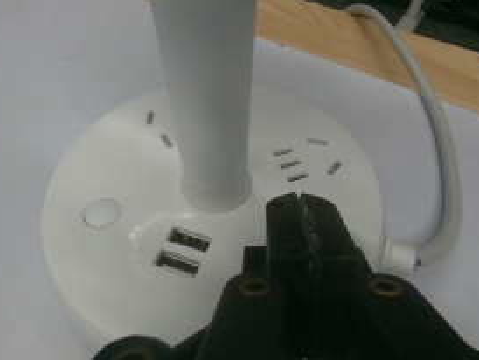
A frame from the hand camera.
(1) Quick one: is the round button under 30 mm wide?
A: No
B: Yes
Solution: B
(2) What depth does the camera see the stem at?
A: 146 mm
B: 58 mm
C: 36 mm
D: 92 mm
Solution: D
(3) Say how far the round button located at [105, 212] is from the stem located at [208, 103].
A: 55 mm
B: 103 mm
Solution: A
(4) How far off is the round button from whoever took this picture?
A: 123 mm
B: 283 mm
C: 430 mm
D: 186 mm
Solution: A
